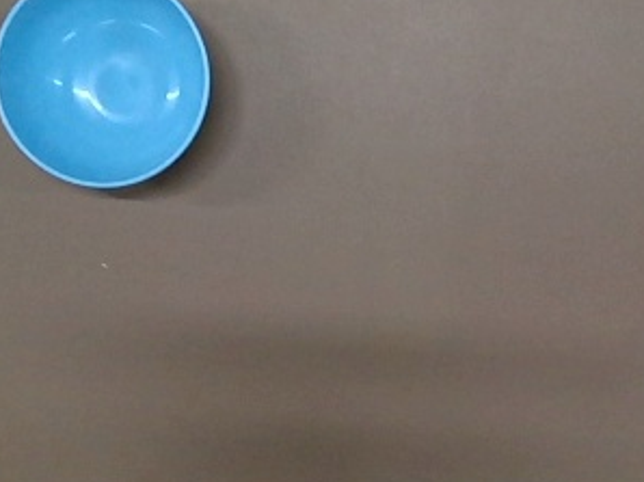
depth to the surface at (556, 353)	570 millimeters.
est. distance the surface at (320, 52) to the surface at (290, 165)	78 millimeters.
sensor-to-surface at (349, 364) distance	582 millimeters.
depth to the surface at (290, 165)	572 millimeters.
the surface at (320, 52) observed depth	563 millimeters.
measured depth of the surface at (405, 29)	557 millimeters.
